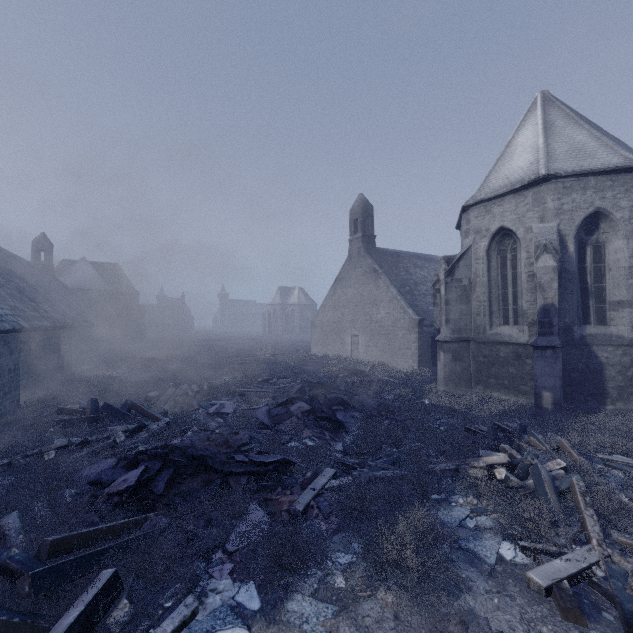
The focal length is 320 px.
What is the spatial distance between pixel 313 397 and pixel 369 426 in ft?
7.81

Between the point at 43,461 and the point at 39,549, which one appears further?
the point at 43,461

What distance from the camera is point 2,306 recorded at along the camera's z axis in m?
10.9

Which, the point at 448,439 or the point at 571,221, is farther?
the point at 571,221

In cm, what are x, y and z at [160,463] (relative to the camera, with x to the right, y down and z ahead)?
(-250, 236, 514)

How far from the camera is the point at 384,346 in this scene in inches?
849

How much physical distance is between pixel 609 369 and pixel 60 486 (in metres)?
13.7

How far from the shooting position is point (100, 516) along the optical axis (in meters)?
4.43

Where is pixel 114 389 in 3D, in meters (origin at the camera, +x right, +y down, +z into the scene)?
(-8.59, 3.12, 13.63)

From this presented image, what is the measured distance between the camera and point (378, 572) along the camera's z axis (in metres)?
3.67

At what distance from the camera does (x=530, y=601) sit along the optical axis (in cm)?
337

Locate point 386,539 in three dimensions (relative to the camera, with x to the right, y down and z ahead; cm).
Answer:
(86, 275, 394)

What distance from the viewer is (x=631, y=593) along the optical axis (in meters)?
3.28

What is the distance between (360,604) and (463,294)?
1113cm

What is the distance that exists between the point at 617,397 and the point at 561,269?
419 centimetres

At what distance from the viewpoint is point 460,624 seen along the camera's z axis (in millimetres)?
3048

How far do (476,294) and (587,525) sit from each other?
9100 mm

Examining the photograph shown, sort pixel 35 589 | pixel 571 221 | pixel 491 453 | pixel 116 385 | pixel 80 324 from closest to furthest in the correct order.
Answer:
1. pixel 35 589
2. pixel 491 453
3. pixel 571 221
4. pixel 116 385
5. pixel 80 324

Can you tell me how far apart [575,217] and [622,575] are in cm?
992

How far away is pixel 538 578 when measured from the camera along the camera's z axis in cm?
348

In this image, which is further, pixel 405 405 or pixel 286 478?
pixel 405 405

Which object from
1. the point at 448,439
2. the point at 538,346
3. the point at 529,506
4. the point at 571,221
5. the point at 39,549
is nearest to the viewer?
the point at 39,549

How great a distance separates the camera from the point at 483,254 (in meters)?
12.0
